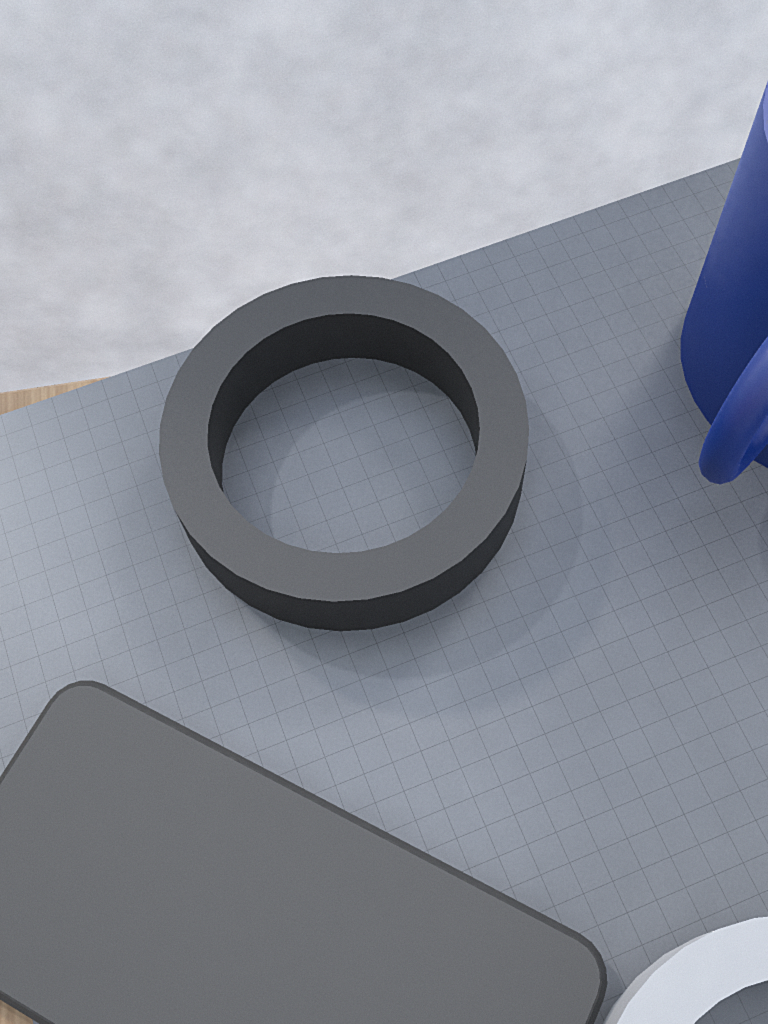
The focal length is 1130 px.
In camera coordinates, point (467, 109) has a depth of 69.8 centimeters.
The distance from the camera to point (266, 985) is 27.1 centimeters.
Point (422, 812) is at a depth of 29.4 centimeters.
The estimated depth of point (316, 621) from the camera is 31.1 centimeters.
The camera depth at point (173, 451) is 31.5 centimeters.
